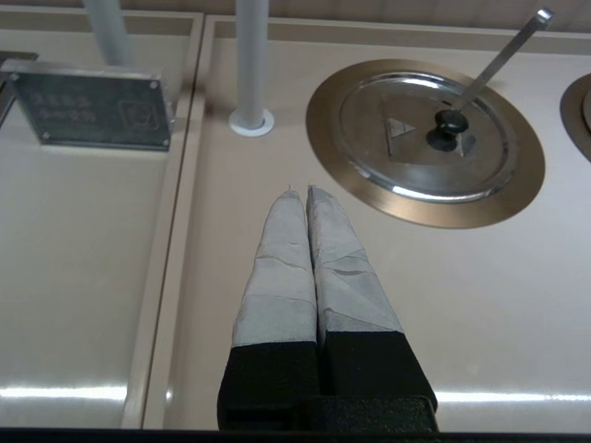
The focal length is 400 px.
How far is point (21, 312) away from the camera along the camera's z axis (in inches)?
13.64

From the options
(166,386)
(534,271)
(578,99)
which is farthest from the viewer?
(578,99)

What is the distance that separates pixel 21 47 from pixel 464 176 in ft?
2.104

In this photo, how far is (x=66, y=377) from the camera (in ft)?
1.049

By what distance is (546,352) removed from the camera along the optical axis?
1.236 feet

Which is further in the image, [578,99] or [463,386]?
[578,99]

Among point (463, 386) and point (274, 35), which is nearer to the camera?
point (463, 386)

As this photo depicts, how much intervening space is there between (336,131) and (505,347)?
0.994 ft

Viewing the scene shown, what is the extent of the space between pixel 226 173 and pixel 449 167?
267 mm

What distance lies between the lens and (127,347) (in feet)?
1.115

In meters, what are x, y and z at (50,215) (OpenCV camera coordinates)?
(-0.262, -0.007, 0.410)

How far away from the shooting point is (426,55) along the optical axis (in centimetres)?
65.3

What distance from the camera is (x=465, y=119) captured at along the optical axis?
0.520 m

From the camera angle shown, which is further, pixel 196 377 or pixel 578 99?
pixel 578 99

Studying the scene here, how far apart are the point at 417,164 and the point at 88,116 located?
389 millimetres

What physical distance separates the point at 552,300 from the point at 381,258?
0.169 m

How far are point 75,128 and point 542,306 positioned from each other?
0.537 metres

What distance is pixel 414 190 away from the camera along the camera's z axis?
0.469 m

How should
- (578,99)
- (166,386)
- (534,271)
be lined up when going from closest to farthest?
(166,386), (534,271), (578,99)

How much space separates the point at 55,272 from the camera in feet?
1.222

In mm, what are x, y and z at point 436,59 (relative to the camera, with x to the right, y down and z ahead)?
(220, -254, 648)

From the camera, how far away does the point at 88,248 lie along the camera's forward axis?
0.391 meters

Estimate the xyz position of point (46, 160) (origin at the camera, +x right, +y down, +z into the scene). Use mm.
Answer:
(-294, -72, 453)
